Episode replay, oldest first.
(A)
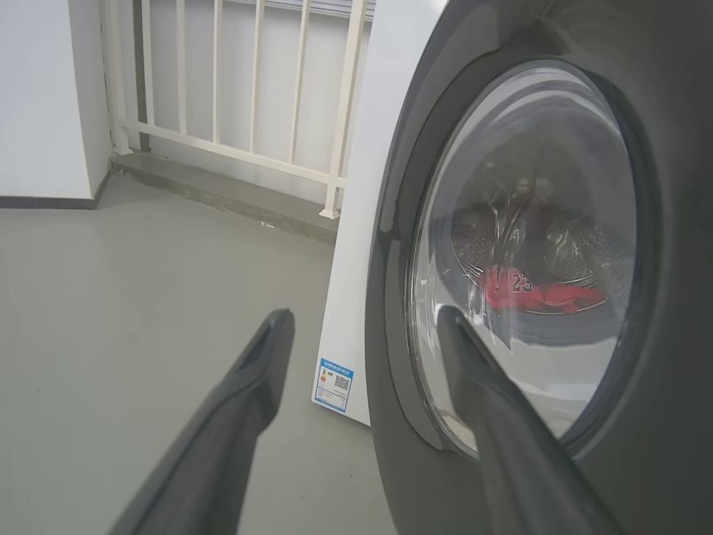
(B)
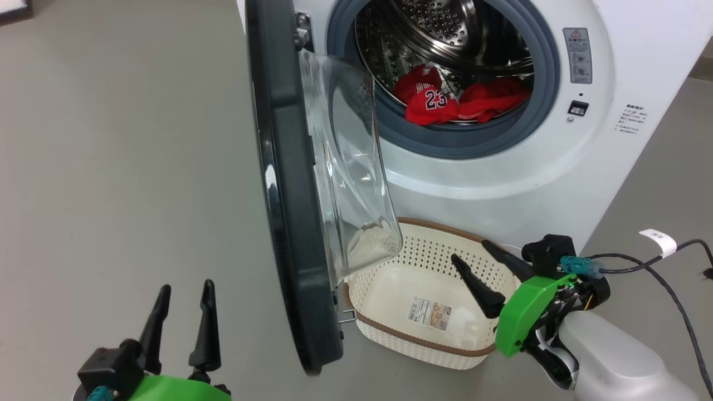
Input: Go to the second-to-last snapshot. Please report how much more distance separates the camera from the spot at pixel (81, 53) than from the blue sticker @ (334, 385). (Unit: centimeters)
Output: approx. 61.9 cm
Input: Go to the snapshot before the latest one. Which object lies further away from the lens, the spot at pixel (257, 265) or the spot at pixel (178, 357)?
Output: the spot at pixel (257, 265)
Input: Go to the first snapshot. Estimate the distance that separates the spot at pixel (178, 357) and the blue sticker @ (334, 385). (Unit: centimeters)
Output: approx. 39.1 cm
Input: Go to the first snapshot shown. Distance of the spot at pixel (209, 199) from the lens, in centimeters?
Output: approx. 156.8 cm
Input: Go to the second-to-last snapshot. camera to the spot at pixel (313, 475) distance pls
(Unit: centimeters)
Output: approx. 61.9 cm
